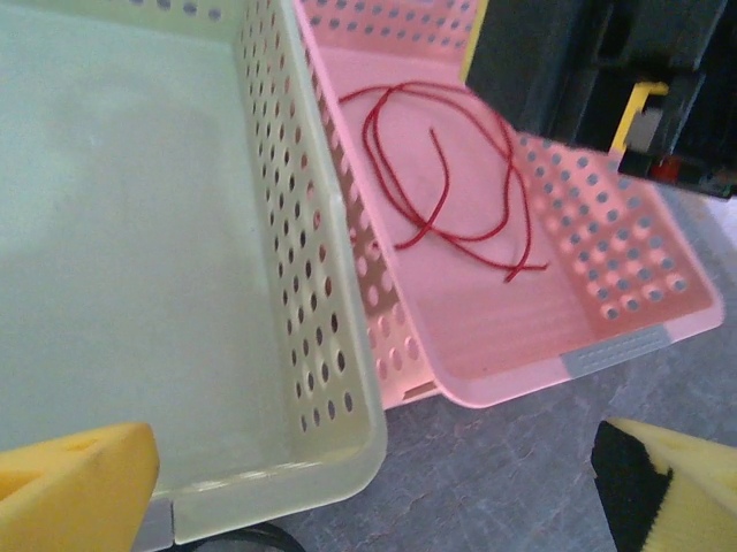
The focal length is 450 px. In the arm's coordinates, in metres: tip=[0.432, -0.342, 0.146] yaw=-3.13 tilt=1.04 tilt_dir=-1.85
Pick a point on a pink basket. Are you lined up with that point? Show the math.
Pink basket: pixel (625, 290)
Where the gripper would land if it went straight down: (301, 469)
Gap right in the picture ≈ 0.228 m
Gap up in the picture ≈ 0.124 m
Picture right, in the arm's axes = (cos(yaw), sin(yaw)) = (cos(-3.13), sin(-3.13)) = (-1.000, -0.012)
Picture up, in the arm's axes = (-sin(yaw), cos(yaw)) = (0.012, -1.000)
Move = gap right × picture right + gap up × picture up = 0.228 × (-1.000, -0.012) + 0.124 × (0.012, -1.000) = (-0.227, -0.127) m
Target = tip + move = (0.432, -0.342) + (-0.227, -0.127) = (0.205, -0.469) m
Distance to move = √((-0.227)² + (-0.127)²) = 0.260 m
Lined up (within 0.02 m)? 0.260 ≥ 0.02, so no
